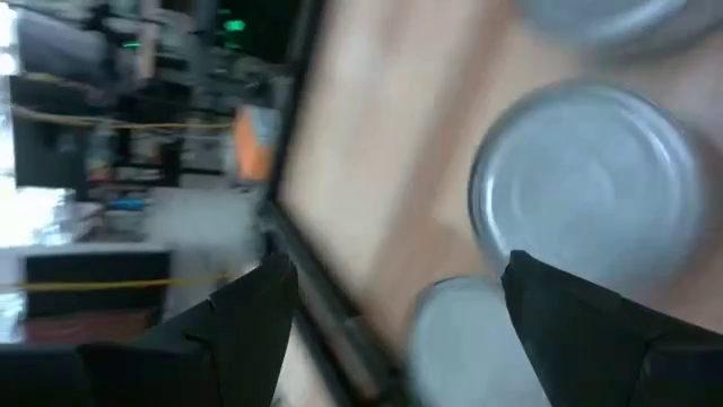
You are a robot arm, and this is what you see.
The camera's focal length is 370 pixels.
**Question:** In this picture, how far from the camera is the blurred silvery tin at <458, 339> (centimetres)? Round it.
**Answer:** 22 centimetres.

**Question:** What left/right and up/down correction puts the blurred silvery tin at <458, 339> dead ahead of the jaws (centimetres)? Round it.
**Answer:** 4 centimetres right, 9 centimetres down.

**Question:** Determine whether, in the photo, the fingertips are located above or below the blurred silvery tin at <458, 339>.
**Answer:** Above.

